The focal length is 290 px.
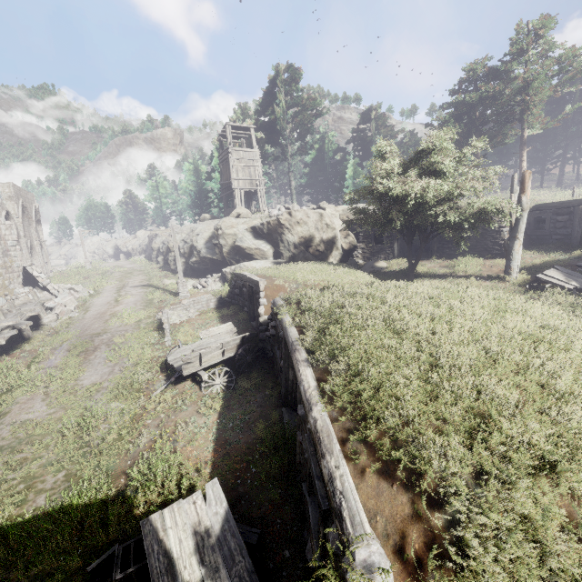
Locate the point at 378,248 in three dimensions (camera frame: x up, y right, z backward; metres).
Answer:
(3.11, 6.45, -21.38)

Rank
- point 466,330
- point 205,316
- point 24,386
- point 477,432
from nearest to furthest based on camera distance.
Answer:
point 477,432, point 466,330, point 24,386, point 205,316

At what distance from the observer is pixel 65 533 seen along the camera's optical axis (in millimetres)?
5312

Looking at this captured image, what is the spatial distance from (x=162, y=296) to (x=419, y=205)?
1729 centimetres

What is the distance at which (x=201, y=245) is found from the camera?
81.4ft

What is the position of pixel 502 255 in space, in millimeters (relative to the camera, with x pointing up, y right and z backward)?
(2023, 11909, -16391)

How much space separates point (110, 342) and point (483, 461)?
1510cm

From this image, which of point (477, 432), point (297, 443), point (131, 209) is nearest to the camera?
point (477, 432)

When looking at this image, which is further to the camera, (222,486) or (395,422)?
(222,486)

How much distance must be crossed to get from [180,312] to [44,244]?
28.0 metres

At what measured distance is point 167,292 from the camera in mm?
21703

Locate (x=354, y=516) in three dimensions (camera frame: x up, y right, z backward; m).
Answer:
(-2.37, 0.66, -3.05)

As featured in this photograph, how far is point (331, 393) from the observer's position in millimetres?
4957

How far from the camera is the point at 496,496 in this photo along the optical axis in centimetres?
308

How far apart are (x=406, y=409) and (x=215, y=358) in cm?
768

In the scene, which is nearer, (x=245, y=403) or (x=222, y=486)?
(x=222, y=486)

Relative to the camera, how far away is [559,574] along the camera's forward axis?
8.79 ft

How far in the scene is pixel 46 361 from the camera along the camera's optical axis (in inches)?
490

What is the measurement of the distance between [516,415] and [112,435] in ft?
30.5

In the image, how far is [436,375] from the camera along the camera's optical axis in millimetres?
4355

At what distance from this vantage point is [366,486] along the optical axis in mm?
3365

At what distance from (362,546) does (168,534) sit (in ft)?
13.3
